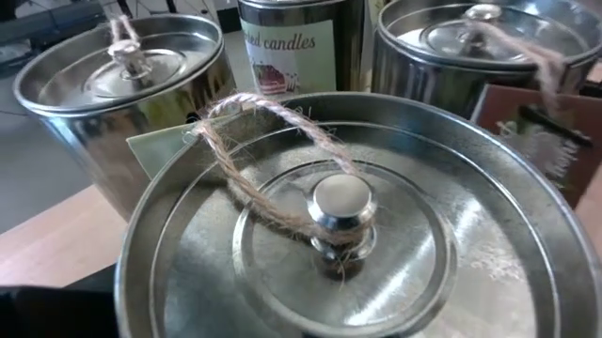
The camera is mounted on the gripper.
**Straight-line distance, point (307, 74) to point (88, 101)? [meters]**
0.101 m.

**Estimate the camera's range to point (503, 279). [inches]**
2.9 in.

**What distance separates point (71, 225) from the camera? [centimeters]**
17.8 cm.

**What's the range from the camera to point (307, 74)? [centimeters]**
16.4 cm.

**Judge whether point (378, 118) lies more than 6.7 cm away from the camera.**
Yes.

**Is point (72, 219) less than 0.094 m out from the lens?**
No.

